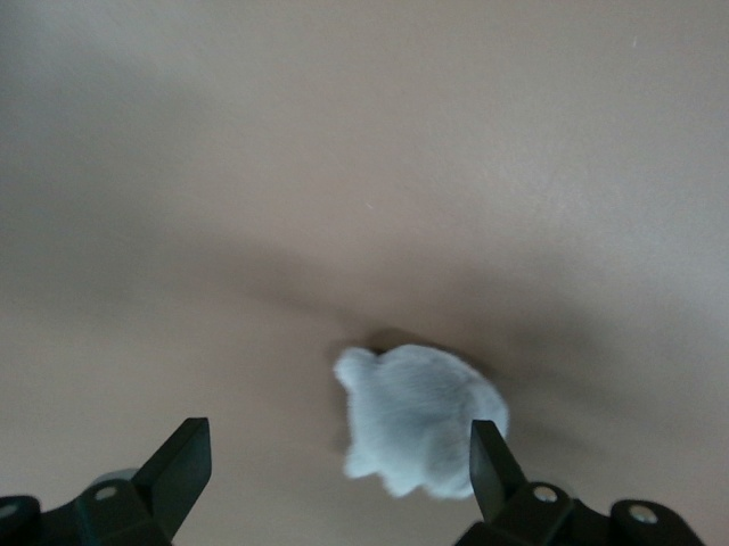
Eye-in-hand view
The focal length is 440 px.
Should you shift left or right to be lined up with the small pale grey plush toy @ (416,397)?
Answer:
right
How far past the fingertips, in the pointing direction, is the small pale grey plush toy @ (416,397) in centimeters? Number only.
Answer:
10.1
